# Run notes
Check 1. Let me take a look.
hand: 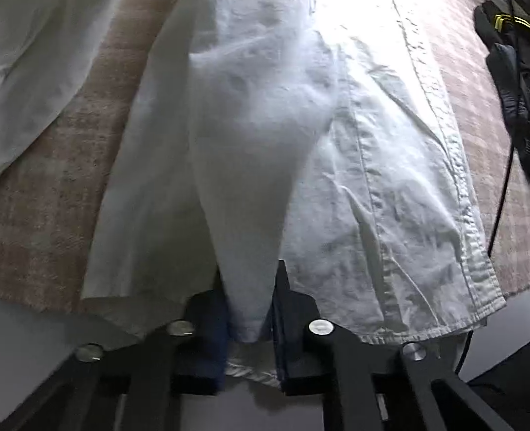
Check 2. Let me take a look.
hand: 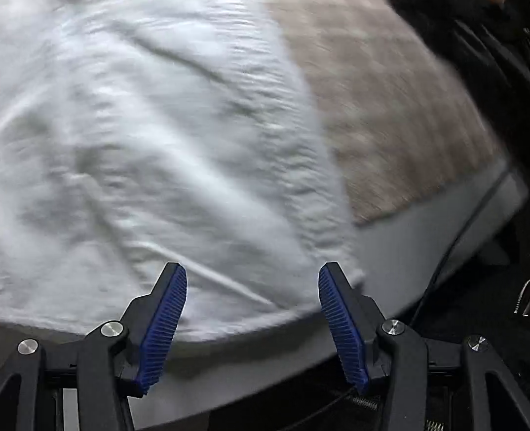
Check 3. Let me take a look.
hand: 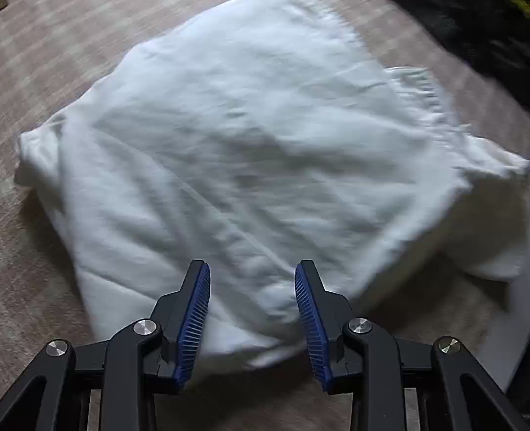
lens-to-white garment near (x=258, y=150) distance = 144 mm
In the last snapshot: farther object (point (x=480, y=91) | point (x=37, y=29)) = Point (x=480, y=91)
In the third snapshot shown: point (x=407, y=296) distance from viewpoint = 181 mm
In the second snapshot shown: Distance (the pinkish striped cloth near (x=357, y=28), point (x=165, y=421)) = 300 mm
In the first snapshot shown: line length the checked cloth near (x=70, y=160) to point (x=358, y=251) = 159 mm
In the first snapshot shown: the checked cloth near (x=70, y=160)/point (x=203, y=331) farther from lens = The checked cloth near (x=70, y=160)
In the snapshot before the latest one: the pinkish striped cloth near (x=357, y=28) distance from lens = 204 mm
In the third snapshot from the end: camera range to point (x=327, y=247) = 152 mm
